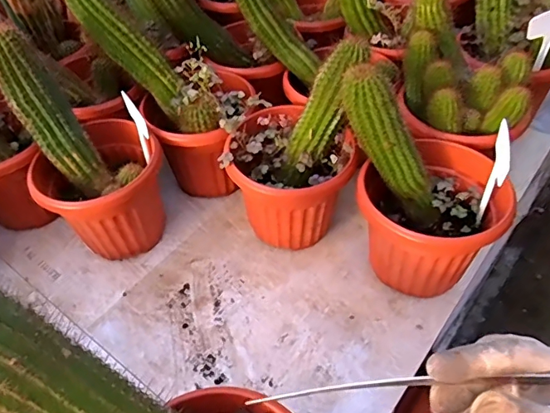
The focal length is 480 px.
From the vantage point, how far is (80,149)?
27.22 inches

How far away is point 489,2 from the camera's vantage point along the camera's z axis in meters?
0.828

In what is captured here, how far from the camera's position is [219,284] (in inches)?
28.53

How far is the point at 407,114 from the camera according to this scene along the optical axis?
0.690m

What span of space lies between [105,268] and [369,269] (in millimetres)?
416

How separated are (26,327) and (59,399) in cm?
5.6

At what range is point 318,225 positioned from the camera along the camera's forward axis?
2.363 feet

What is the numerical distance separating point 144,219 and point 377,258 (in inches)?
13.61

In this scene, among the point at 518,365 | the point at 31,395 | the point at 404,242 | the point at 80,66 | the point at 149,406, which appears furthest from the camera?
the point at 80,66

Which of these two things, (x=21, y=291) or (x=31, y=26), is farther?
(x=31, y=26)

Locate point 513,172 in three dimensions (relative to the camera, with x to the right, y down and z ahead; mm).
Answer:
(428, -60, 863)

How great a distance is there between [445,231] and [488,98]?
0.699ft

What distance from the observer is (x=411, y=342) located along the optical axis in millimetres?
642

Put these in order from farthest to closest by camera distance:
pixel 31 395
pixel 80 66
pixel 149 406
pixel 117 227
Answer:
pixel 80 66
pixel 117 227
pixel 149 406
pixel 31 395

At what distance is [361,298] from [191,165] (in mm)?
349

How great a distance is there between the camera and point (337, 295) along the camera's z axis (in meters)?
0.698

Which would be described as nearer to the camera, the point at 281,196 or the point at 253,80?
the point at 281,196

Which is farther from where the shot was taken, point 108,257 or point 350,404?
point 108,257

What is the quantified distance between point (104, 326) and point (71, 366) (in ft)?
1.156

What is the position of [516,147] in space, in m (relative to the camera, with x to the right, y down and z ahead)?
(0.455, -0.112, 0.911)

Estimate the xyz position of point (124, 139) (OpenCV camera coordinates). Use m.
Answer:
(-0.248, -0.110, 0.783)

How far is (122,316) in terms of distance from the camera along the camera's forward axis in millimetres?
694

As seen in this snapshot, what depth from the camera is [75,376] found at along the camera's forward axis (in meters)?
0.345
